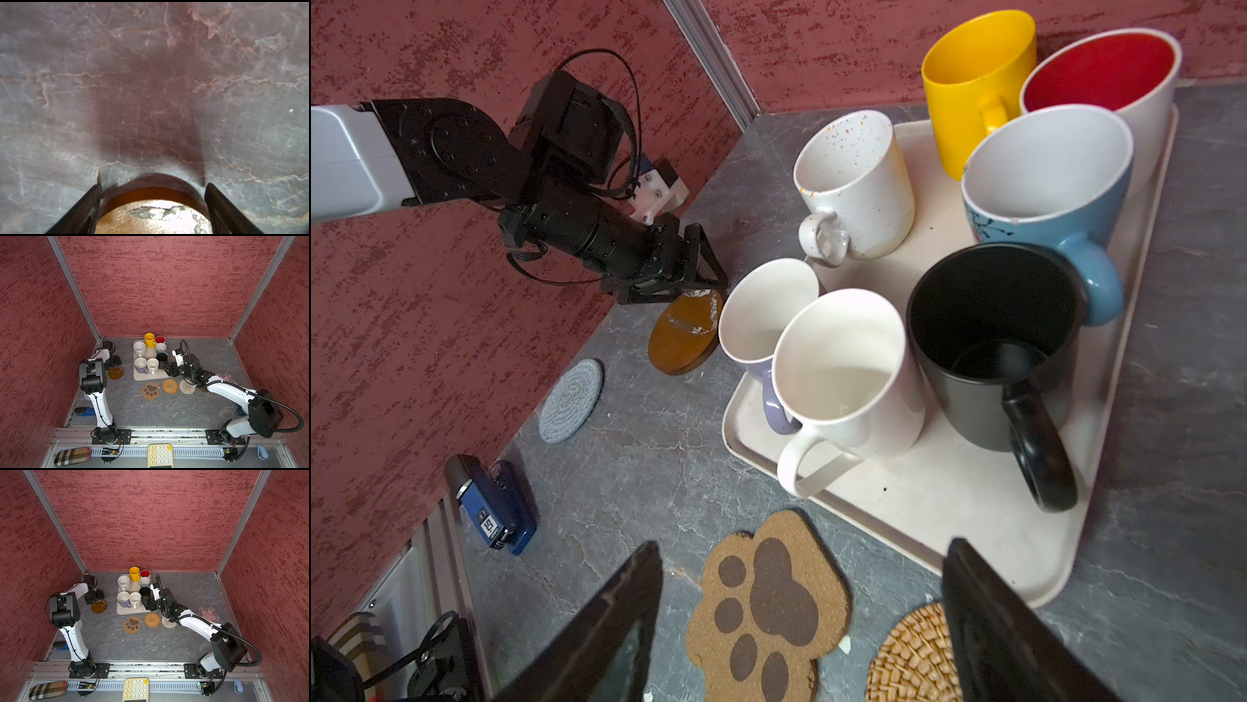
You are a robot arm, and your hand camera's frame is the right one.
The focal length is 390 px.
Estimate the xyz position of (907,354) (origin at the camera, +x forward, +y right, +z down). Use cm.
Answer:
(20.3, 6.7, 0.1)

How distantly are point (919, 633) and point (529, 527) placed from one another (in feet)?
1.362

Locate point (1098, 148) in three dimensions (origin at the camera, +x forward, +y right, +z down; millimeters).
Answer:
(211, 180, -106)

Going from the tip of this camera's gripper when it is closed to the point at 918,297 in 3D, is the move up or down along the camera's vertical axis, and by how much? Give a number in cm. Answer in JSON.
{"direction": "up", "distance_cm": 7.7}

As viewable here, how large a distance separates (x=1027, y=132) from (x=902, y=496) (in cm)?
23.1

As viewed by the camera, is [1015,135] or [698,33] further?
[698,33]

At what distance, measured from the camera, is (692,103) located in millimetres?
650

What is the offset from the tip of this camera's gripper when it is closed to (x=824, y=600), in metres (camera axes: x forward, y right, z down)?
(0.165, 0.027, 0.105)

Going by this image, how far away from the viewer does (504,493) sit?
48.0 cm

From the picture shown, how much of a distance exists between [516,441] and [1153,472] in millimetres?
664

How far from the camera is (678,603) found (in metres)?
0.320

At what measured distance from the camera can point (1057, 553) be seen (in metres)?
0.211

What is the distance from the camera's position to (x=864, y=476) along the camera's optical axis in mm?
287

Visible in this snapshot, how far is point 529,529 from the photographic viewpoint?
17.57 inches

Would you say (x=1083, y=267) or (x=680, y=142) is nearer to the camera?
(x=1083, y=267)

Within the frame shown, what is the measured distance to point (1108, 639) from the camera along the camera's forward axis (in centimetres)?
19.0

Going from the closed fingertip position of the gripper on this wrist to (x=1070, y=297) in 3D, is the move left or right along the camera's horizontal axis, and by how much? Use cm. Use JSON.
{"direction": "right", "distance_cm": 13.7}

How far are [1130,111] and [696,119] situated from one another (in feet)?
1.992

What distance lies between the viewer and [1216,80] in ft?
0.974

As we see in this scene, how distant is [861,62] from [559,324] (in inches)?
21.89

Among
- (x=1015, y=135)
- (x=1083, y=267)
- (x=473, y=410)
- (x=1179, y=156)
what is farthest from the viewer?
(x=473, y=410)

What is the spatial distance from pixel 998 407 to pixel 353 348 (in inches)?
26.22

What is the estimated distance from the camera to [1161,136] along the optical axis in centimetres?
24.5

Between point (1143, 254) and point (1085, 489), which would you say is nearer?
point (1085, 489)

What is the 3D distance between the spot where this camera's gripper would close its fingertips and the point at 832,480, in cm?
16.0

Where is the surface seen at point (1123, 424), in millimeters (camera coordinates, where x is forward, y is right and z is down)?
(224, 204, 41)

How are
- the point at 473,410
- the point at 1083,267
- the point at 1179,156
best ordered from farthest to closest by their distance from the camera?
the point at 473,410 → the point at 1179,156 → the point at 1083,267
